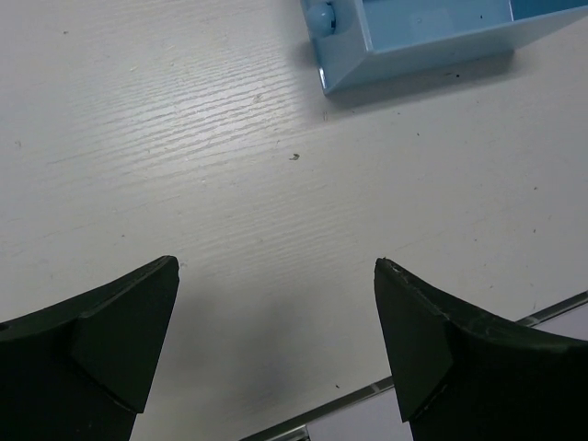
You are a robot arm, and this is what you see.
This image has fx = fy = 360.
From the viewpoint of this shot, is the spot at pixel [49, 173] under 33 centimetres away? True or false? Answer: true
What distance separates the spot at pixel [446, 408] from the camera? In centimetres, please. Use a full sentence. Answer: From the lens, the spot at pixel [446, 408] is about 8.1 centimetres away.
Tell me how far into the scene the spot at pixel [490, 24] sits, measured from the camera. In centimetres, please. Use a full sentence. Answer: Measured from the camera, the spot at pixel [490, 24] is 27.8 centimetres away.
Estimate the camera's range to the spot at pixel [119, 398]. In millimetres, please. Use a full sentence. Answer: In this image, the depth of the spot at pixel [119, 398] is roughly 99 millimetres.
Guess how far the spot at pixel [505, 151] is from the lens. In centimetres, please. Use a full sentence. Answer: Along the camera's viewing axis, the spot at pixel [505, 151] is 29.1 centimetres out.
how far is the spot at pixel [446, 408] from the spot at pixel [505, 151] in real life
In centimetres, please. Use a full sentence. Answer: The direct distance between the spot at pixel [505, 151] and the spot at pixel [446, 408] works out to 26.8 centimetres.
